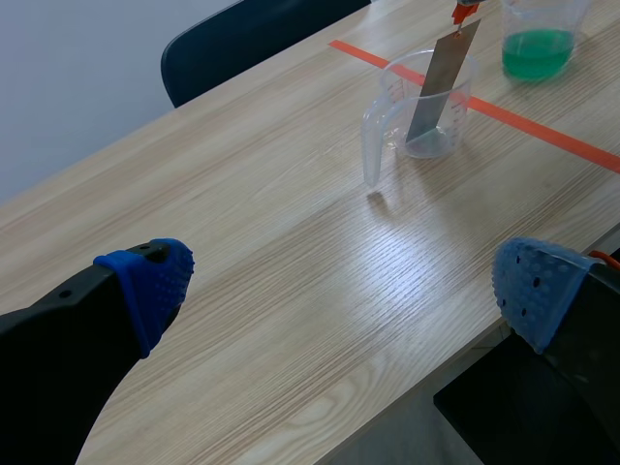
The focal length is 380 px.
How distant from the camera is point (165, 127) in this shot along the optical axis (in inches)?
24.15

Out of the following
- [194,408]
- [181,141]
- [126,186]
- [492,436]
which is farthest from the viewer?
[181,141]

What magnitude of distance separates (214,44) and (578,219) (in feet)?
2.069

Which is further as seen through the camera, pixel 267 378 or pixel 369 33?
pixel 369 33

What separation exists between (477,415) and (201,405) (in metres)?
0.345

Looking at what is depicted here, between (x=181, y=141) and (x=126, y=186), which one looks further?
(x=181, y=141)

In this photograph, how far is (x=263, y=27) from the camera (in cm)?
70.1

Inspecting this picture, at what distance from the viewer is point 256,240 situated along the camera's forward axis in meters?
0.404

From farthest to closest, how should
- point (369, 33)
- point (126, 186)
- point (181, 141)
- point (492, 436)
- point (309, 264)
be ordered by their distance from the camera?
point (369, 33)
point (181, 141)
point (126, 186)
point (492, 436)
point (309, 264)

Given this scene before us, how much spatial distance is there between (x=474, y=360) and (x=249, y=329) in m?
0.331

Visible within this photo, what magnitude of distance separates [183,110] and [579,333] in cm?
66.1

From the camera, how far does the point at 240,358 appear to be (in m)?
0.321

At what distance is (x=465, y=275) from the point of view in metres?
0.318

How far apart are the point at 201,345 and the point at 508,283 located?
0.293 m

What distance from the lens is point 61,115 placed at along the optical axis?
2.429 feet

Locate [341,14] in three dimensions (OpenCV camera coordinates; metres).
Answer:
(0.056, -0.441, 0.735)

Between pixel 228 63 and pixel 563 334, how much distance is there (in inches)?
28.41

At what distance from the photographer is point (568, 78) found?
44.5 cm

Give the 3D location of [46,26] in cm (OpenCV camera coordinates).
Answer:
(-51.5, -41.5, 73.0)

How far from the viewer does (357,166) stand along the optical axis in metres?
0.439

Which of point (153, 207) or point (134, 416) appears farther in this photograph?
point (153, 207)

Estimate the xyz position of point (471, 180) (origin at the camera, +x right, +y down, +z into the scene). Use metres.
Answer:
(0.160, -0.060, 0.383)

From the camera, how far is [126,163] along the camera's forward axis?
0.571m
